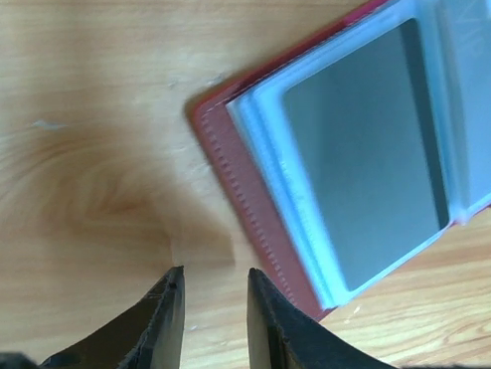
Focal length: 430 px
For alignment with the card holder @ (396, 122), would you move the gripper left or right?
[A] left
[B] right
B

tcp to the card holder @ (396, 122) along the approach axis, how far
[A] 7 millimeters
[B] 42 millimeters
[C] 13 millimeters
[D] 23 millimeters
B

